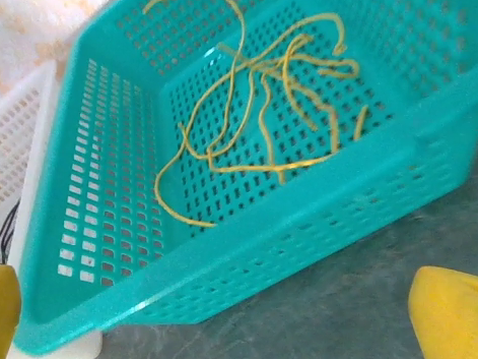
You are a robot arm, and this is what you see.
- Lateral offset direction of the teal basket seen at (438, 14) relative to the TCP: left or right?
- Right.
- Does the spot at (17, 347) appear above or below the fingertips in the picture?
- Below.
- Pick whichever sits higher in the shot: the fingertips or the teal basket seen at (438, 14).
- The teal basket seen at (438, 14).
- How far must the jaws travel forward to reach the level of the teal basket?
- 112 millimeters.
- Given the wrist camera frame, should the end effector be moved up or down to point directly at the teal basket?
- Up.
